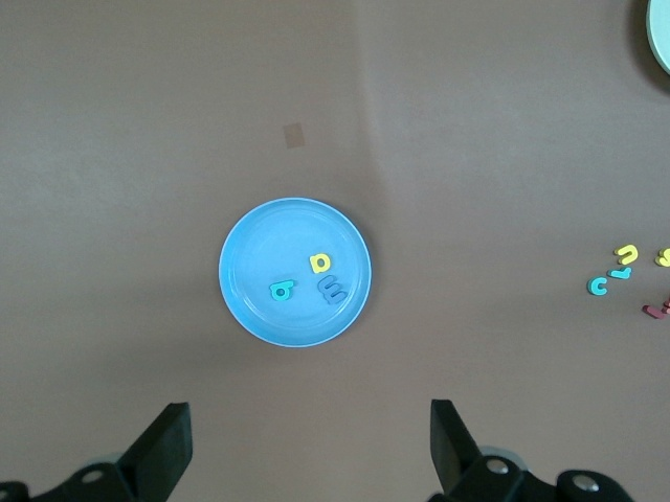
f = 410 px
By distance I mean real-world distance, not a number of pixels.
The distance separating the spot at [174, 80] and the spot at [329, 128] is roughly 20.8 cm.
The distance between the lens and the spot at [465, 370] is 57.0 cm.
The depth of the spot at [329, 128] is 52.5 cm.
The direct distance between the spot at [468, 129] and the spot at [482, 189] works out to 8.1 cm.
The range from the camera to the spot at [174, 80] is 51.7 cm.
